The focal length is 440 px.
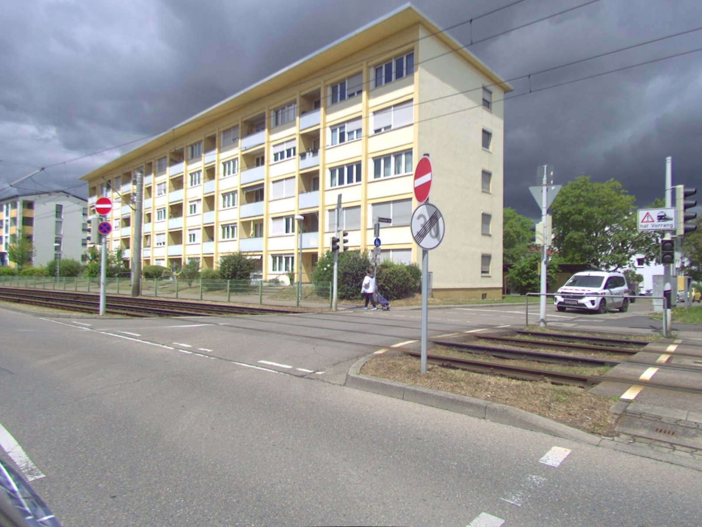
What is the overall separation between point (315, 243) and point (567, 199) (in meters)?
35.7

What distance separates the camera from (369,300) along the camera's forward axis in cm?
1755

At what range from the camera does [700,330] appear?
10.9m

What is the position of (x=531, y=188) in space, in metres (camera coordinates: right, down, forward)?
(5.00, -2.02, 12.09)

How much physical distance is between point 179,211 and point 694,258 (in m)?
63.4

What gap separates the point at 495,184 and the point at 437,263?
8.63 m

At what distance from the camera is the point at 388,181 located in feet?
79.7

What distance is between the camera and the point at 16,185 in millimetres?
23343

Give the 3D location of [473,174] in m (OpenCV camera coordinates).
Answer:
(7.53, -5.33, 26.79)

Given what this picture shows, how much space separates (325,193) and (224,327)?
1796cm

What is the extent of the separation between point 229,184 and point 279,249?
9060mm

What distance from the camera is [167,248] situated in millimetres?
44625

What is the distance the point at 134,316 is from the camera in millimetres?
14908

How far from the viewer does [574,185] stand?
5136cm

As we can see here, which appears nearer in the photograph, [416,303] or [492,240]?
[416,303]

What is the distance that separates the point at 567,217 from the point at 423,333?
4582 cm

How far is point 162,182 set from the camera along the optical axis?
4653 centimetres

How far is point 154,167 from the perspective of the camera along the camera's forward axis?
4783cm

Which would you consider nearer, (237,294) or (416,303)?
(416,303)

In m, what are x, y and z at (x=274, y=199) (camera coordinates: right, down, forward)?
(-5.57, -4.55, 32.18)

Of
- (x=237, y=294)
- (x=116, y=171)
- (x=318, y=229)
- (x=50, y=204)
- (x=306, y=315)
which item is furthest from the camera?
(x=50, y=204)

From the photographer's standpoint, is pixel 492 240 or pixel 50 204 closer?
pixel 492 240

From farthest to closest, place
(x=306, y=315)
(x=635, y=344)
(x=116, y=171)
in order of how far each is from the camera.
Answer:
(x=116, y=171) > (x=306, y=315) > (x=635, y=344)
